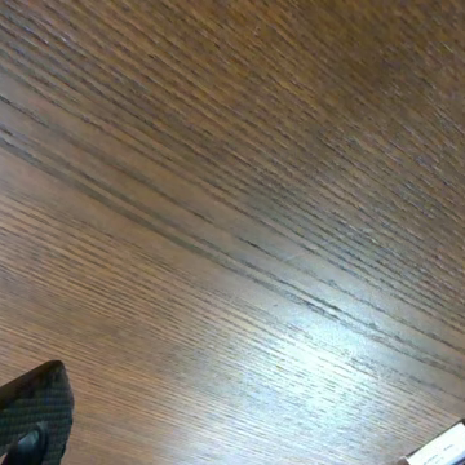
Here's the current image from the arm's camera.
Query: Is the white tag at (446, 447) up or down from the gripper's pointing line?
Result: down
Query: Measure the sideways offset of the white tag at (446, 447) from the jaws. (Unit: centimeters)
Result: 8.1 centimeters to the right
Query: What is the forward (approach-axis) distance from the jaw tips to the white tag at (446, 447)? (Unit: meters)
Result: 0.062 meters
